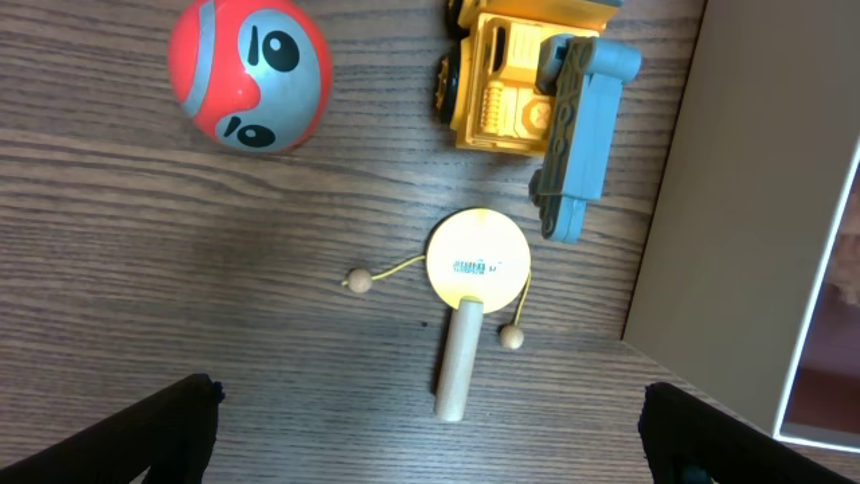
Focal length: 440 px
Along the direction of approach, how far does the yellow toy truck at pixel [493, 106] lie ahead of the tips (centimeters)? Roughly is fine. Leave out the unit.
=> 9
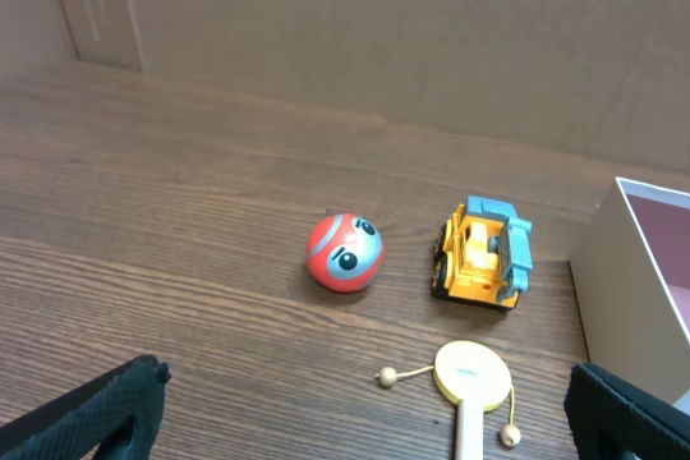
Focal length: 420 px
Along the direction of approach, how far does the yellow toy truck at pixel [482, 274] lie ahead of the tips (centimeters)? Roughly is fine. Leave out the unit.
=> 18
